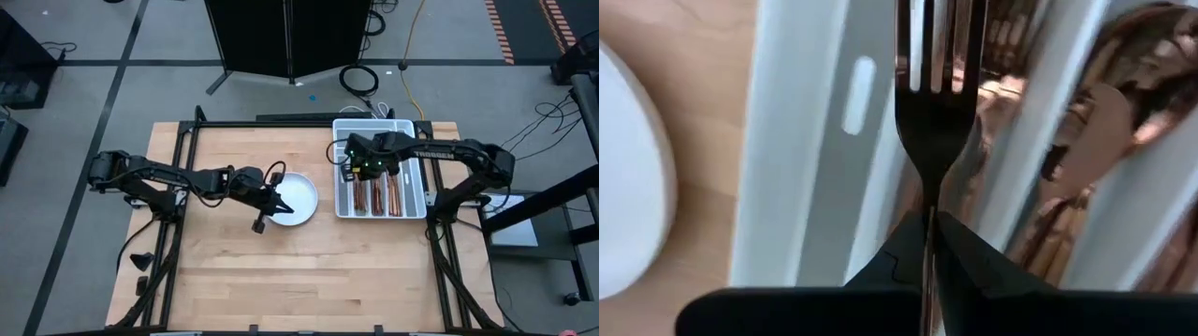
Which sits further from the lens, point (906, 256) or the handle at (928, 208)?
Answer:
The handle at (928, 208)
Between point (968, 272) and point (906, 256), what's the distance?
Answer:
1.4 centimetres
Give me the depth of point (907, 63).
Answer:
9.7 centimetres
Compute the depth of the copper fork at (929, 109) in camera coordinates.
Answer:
10.0 centimetres
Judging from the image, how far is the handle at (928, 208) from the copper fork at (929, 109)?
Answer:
3.3 centimetres
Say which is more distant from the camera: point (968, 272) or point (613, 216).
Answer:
Point (613, 216)
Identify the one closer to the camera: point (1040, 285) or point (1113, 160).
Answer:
Point (1040, 285)
